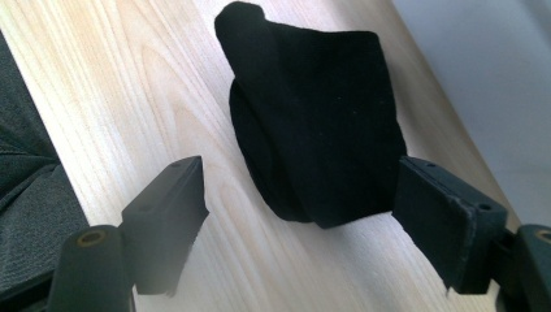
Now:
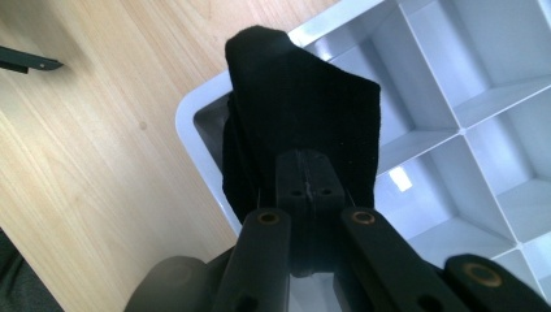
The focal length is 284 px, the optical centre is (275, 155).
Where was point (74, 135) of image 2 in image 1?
out of view
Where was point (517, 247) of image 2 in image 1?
out of view
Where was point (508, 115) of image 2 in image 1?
out of view
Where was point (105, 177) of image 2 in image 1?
[189, 20]
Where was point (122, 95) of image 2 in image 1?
out of view
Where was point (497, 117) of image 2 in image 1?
out of view
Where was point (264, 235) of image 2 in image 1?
on the gripper
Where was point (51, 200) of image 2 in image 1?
[106, 48]
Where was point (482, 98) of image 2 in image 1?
out of view
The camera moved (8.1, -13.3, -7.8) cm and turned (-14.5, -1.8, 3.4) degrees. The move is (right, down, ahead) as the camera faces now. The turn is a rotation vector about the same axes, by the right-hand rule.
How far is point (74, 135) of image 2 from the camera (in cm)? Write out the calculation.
Match in image 1: out of view, so can't triangulate
Estimated depth ≈ 21.8 cm
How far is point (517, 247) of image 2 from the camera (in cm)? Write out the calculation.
Match in image 1: out of view, so can't triangulate
Estimated depth ≈ 15.5 cm
